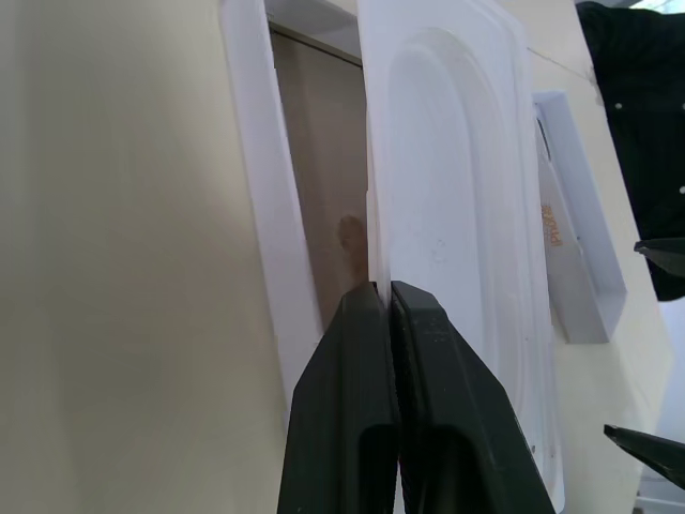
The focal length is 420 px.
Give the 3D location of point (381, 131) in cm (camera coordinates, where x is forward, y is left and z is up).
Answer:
(8.7, -0.8, 2.6)

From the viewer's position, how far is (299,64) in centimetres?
16.4

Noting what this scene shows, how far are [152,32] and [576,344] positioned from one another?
334 millimetres

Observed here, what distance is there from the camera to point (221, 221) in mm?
128

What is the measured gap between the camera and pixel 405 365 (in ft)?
0.229

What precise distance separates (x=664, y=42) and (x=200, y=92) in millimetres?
998

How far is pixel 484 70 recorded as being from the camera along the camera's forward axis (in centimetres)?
16.0

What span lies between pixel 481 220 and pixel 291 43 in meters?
0.101

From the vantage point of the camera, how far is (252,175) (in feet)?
0.438

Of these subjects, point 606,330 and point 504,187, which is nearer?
point 504,187

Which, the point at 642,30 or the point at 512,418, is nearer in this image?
the point at 512,418

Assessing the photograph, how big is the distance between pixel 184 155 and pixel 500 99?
121mm

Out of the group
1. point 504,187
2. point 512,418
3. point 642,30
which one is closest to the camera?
point 512,418

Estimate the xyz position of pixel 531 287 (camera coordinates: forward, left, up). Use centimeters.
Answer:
(17.5, -7.8, -1.2)

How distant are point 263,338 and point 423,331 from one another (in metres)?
0.070

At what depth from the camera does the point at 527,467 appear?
5.6 cm

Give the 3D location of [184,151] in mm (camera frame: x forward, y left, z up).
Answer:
(125, 47, 32)

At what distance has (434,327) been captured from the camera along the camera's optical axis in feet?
0.238

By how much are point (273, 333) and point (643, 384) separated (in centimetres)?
45.0

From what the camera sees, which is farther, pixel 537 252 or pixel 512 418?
pixel 537 252

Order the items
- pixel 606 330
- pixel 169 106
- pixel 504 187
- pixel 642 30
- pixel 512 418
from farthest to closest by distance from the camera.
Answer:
1. pixel 642 30
2. pixel 606 330
3. pixel 504 187
4. pixel 169 106
5. pixel 512 418

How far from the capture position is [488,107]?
0.541 feet

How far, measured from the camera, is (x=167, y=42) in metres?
0.127
